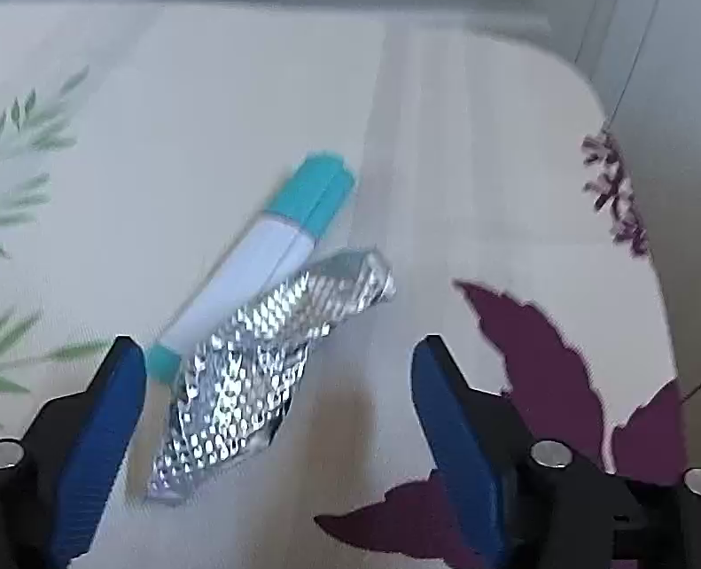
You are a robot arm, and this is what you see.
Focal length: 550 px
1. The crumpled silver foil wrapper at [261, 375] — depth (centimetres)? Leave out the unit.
12.7
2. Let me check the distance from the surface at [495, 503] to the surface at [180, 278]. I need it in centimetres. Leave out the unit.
11.4
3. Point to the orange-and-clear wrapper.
no orange-and-clear wrapper in this image
